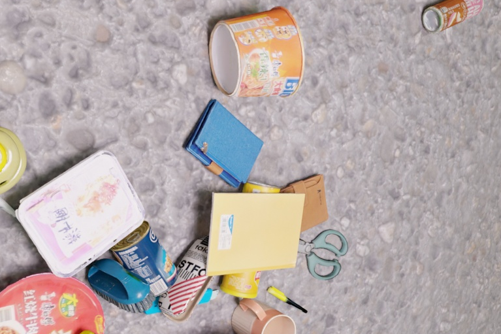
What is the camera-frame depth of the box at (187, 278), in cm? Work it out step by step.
Edge pixels: (208, 236), (165, 316)
Real size across the view ≈ 16.1 cm
Size in pixels = √((208 - 165)² + (316 - 236)²) = 91 px
Focal length ≈ 600 px
Distance from the camera = focal length · real size / size in pixels = 600 · 16.1 / 91 = 106.2 cm
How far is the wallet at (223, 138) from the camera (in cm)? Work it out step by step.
Edge pixels: (197, 121), (251, 169)
Real size across the view ≈ 12.8 cm
Size in pixels = √((251 - 197)² + (169 - 121)²) = 72 px
Distance from the camera = focal length · real size / size in pixels = 600 · 12.8 / 72 = 106.7 cm
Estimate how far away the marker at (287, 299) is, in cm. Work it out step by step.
Edge pixels: (267, 287), (307, 312)
Real size across the view ≈ 9.7 cm
Size in pixels = √((307 - 267)² + (312 - 287)²) = 47 px
Distance from the camera = focal length · real size / size in pixels = 600 · 9.7 / 47 = 123.8 cm
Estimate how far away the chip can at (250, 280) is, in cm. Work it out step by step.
Edge pixels: (262, 183), (236, 297)
Real size across the view ≈ 21.7 cm
Size in pixels = √((262 - 236)² + (297 - 183)²) = 117 px
Distance from the camera = focal length · real size / size in pixels = 600 · 21.7 / 117 = 111.3 cm
